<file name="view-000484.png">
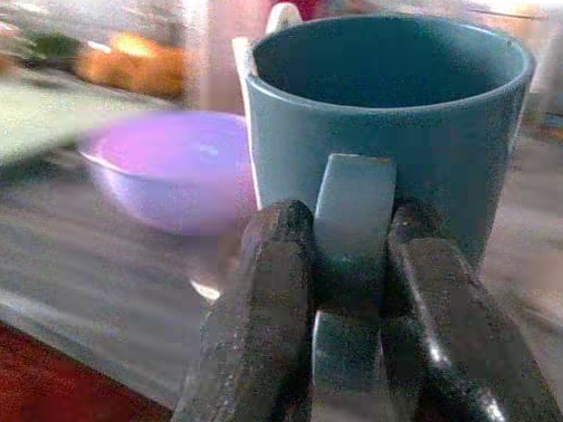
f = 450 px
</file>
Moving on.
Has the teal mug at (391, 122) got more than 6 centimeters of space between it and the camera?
Yes.
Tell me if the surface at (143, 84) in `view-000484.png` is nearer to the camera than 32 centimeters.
No.
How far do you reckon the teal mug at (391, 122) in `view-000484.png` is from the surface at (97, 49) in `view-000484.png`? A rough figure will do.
68 centimeters.
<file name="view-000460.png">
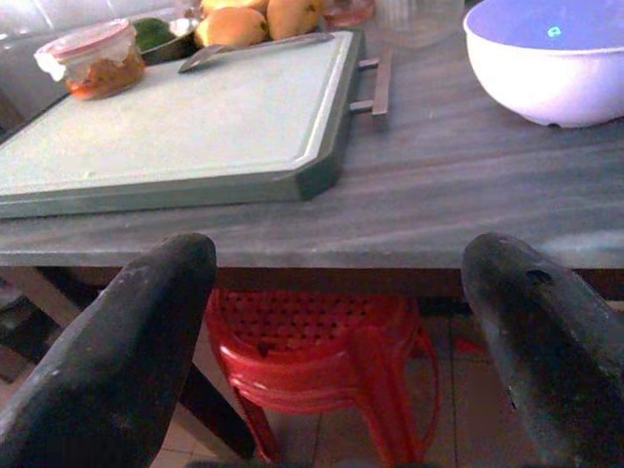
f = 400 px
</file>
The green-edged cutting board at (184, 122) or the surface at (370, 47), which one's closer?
The green-edged cutting board at (184, 122).
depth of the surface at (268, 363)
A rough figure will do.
47 centimeters.
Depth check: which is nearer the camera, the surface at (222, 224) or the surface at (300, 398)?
The surface at (222, 224).
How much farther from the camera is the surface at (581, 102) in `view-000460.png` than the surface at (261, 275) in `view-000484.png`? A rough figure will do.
16 centimeters.
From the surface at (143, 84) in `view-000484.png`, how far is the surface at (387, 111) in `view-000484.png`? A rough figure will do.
58 centimeters.
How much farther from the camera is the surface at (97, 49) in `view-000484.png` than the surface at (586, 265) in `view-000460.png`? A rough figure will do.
47 centimeters.
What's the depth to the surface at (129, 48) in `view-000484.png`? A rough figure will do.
68 centimeters.
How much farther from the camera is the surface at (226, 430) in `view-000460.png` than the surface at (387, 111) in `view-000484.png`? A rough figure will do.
63 centimeters.
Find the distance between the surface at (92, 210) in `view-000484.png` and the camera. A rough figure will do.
38 centimeters.
